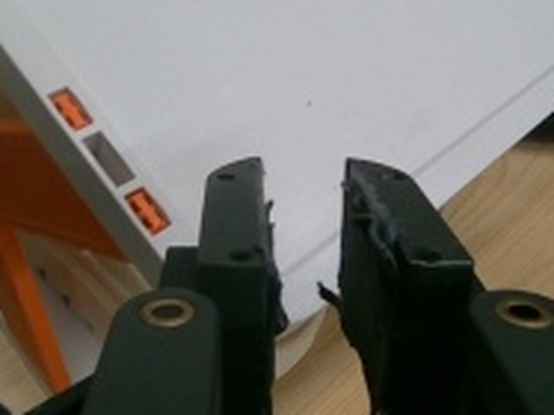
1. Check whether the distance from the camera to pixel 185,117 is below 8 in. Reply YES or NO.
YES.
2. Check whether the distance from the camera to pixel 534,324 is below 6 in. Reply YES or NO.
YES.
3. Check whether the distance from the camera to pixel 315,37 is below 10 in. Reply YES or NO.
YES.
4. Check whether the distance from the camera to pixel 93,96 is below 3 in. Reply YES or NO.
NO.
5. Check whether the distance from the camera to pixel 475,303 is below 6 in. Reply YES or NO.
YES.
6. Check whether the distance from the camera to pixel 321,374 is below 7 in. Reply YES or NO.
NO.
